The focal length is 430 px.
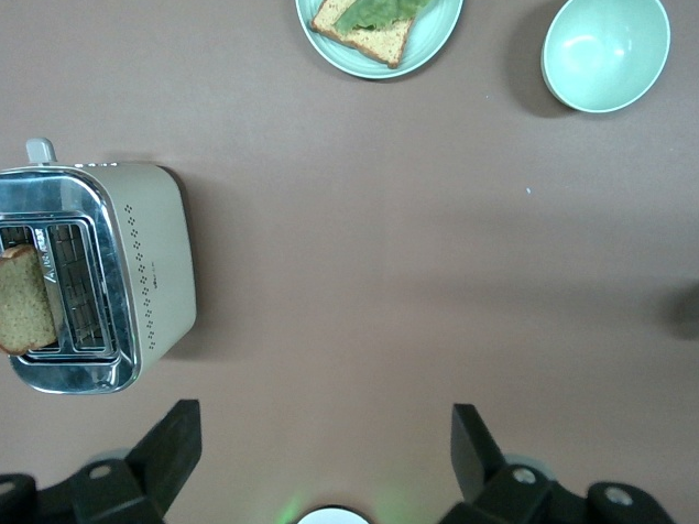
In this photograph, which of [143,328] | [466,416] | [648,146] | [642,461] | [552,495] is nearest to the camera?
[552,495]

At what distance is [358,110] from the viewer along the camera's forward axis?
21.68 inches

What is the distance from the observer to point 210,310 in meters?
0.635

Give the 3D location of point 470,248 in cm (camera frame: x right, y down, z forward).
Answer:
(16.7, -1.9, 58.5)

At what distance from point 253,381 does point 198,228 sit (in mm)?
248

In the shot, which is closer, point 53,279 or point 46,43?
point 53,279

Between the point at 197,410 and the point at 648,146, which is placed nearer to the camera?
the point at 197,410

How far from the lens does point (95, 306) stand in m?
0.458

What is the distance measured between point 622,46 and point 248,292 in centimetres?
57.0

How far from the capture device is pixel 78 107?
0.573m

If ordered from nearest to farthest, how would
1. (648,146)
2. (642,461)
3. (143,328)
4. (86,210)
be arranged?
(86,210) < (143,328) < (648,146) < (642,461)

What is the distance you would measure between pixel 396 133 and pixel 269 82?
177 mm

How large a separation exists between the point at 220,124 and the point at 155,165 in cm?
10.2

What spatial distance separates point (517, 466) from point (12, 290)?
49.9cm

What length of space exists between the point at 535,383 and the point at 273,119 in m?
0.531

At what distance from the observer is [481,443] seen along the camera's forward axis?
4.81 inches

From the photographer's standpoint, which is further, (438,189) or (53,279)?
(438,189)

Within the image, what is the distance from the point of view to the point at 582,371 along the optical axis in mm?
619

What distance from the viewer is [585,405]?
0.632m

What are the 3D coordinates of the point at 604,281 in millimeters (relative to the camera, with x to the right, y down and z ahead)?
(354, 27, 584)

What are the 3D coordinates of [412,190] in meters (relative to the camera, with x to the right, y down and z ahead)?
(0.084, -0.095, 0.572)

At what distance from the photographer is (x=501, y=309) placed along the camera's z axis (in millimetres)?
604

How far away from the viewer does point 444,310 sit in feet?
2.004
